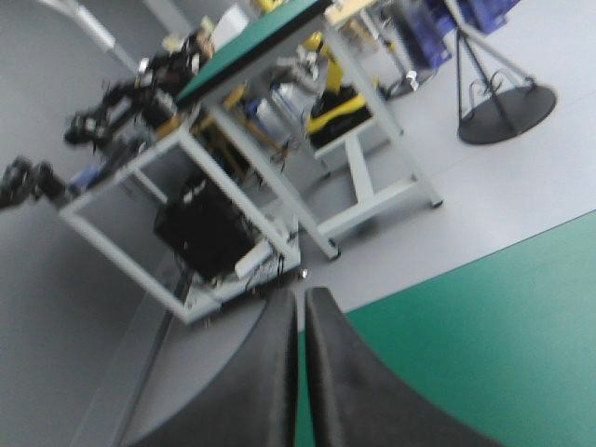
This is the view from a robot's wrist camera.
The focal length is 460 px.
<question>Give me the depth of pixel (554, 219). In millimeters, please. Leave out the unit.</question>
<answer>1863</answer>
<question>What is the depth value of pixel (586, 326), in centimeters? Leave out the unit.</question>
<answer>45.6</answer>
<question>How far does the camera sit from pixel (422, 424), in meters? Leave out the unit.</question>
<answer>0.062</answer>
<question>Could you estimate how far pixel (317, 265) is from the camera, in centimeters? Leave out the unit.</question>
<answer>267.6</answer>
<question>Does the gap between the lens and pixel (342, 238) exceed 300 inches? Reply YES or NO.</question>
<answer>NO</answer>
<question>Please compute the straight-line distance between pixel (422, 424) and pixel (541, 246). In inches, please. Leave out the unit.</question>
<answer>23.1</answer>
